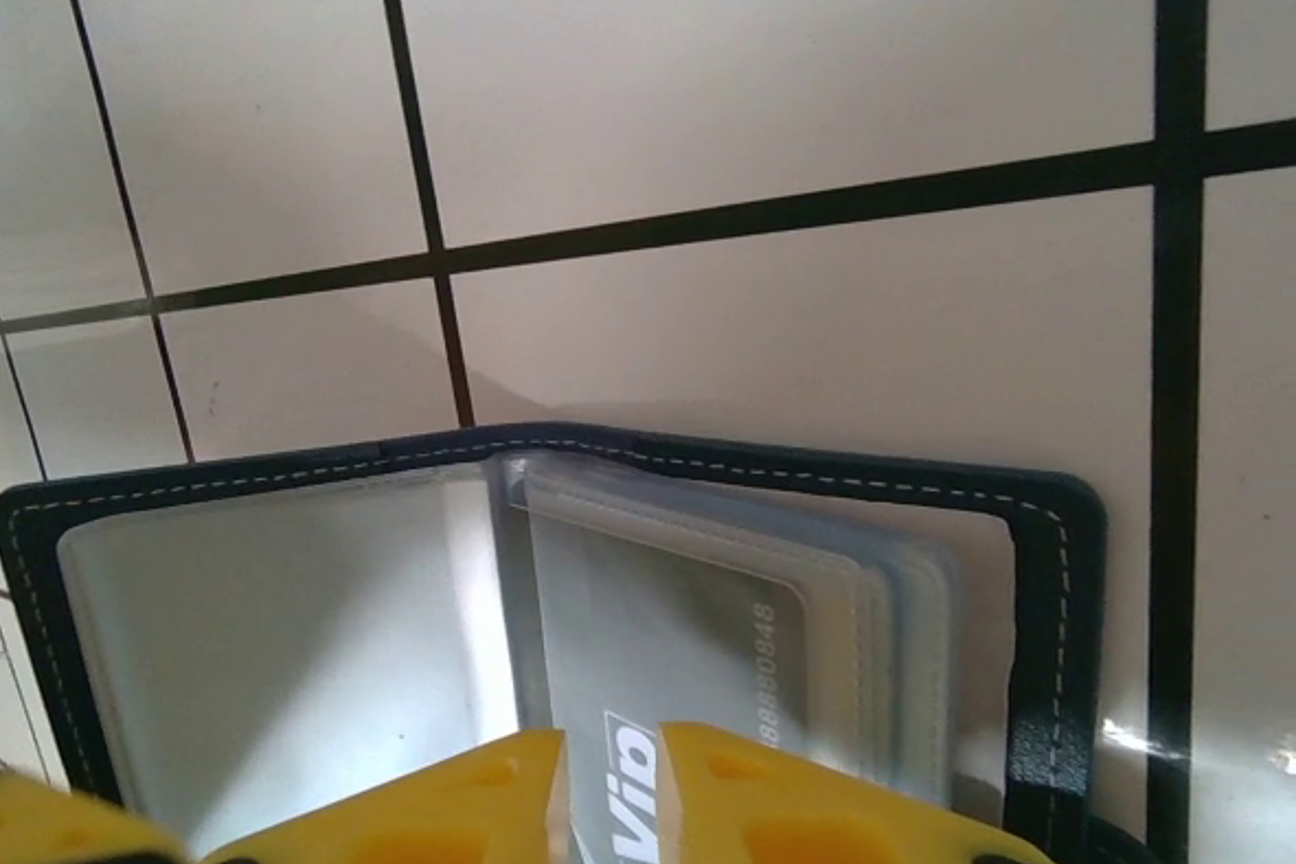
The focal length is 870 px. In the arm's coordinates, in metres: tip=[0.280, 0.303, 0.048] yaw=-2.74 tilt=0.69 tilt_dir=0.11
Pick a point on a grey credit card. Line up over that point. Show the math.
Grey credit card: pixel (726, 650)
Going straight down, the gripper lands at: (728, 674)
Error right in the picture ≈ 0.000 m
Error up in the picture ≈ 0.003 m
Picture right, in the arm's axes = (cos(yaw), sin(yaw)) = (cos(-2.74), sin(-2.74)) = (-0.920, -0.391)
Picture up, in the arm's axes = (-sin(yaw), cos(yaw)) = (0.391, -0.920)
Move = error right × picture right + error up × picture up = 0.000 × (-0.920, -0.391) + 0.003 × (0.391, -0.920) = (0.001, -0.003) m
Target = tip + move = (0.280, 0.303) + (0.001, -0.003) = (0.281, 0.300) m
Length of the move = √(0.001² + (-0.003)²) = 0.003 m
Lined up to begin with (within 0.02 m)? 0.003 < 0.02, so yes
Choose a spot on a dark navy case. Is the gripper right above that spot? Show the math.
Dark navy case: pixel (1055, 617)
Going straight down, the gripper lands at: (728, 674)
Error right in the picture ≈ 0.035 m
Error up in the picture ≈ 0.014 m
Picture right, in the arm's axes = (cos(yaw), sin(yaw)) = (cos(-2.74), sin(-2.74)) = (-0.920, -0.391)
Picture up, in the arm's axes = (-sin(yaw), cos(yaw)) = (0.391, -0.920)
Move = error right × picture right + error up × picture up = 0.035 × (-0.920, -0.391) + 0.014 × (0.391, -0.920) = (-0.027, -0.027) m
Target = tip + move = (0.280, 0.303) + (-0.027, -0.027) = (0.253, 0.276) m
Length of the move = √((-0.027)² + (-0.027)²) = 0.038 m
Lined up (within 0.02 m)? 0.038 ≥ 0.02, so no
